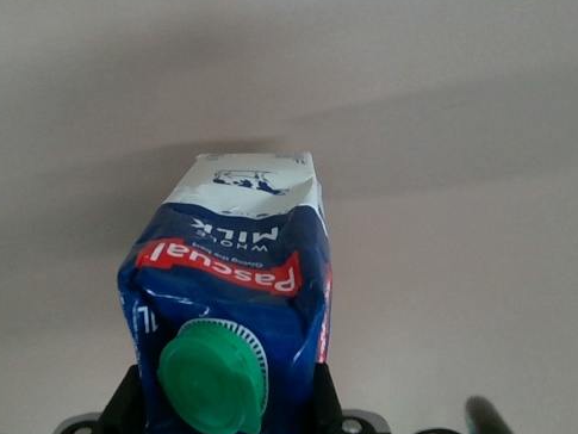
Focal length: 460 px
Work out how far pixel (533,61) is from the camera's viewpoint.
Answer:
Roughly 35.8 cm.
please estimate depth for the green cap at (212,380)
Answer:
Roughly 12.0 cm.
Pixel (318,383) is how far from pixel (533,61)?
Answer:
Roughly 32.6 cm.
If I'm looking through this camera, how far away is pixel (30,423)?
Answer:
Roughly 53.2 cm.
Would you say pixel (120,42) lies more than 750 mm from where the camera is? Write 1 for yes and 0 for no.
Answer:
0
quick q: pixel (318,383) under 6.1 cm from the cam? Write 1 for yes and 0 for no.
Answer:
0
